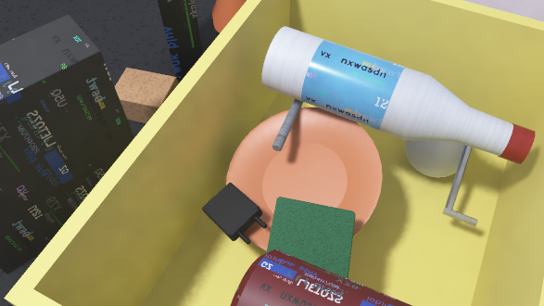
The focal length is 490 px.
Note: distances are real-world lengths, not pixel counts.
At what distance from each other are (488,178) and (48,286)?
17.54 inches

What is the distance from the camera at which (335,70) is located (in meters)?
0.416

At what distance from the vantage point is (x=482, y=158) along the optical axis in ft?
1.809

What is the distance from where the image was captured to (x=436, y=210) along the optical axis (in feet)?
1.685

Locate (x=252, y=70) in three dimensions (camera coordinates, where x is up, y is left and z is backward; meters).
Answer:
(0.085, 0.020, -0.502)

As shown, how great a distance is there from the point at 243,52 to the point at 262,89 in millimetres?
95

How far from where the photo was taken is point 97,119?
16.60 inches

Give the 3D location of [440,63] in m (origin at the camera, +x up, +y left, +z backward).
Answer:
(0.093, -0.174, -0.502)

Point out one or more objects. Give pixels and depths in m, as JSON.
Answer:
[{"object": "plate", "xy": [308, 167], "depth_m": 0.459}, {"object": "bottle", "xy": [384, 95], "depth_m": 0.406}, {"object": "charger", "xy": [234, 212], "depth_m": 0.424}]

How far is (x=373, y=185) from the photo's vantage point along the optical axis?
0.421 m

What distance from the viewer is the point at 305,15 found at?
1.753 ft

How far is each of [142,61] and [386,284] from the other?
41.9 cm

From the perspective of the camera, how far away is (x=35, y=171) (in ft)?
1.360

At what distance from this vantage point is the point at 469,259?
48.3 cm

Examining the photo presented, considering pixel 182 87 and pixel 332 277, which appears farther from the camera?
pixel 182 87

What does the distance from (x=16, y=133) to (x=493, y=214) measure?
457 millimetres
